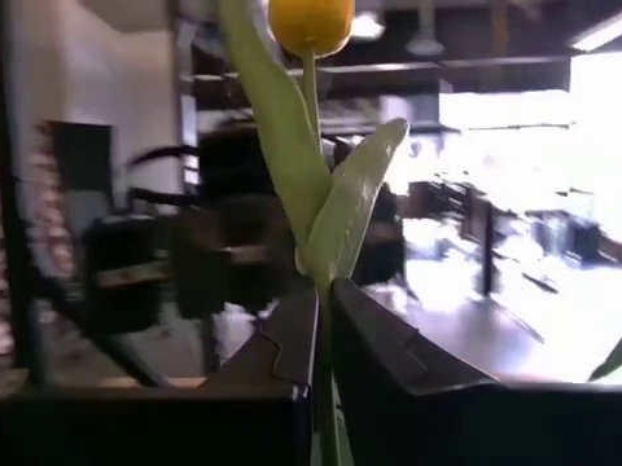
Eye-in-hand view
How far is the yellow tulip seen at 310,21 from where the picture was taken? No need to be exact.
~5 inches
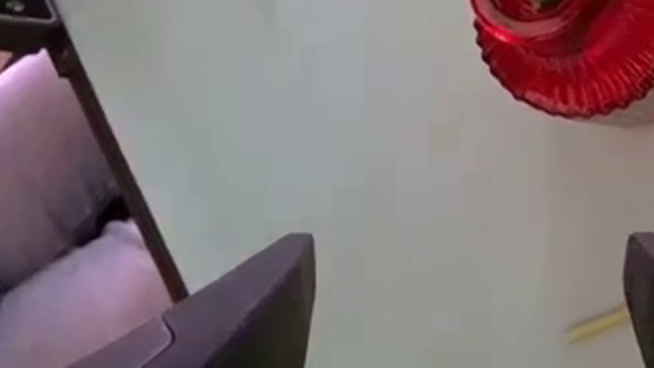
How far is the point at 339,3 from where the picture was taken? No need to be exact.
~12 inches
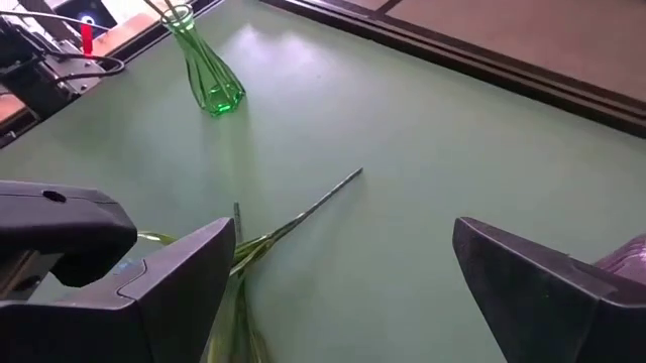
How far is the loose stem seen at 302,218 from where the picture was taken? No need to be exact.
~13 inches
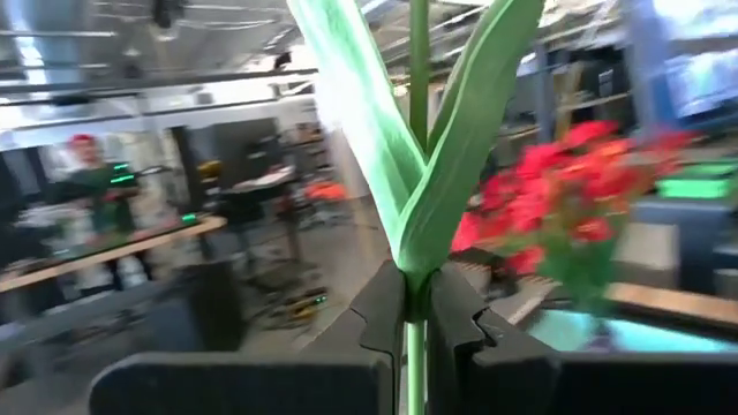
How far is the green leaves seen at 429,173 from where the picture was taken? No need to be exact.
~4 inches
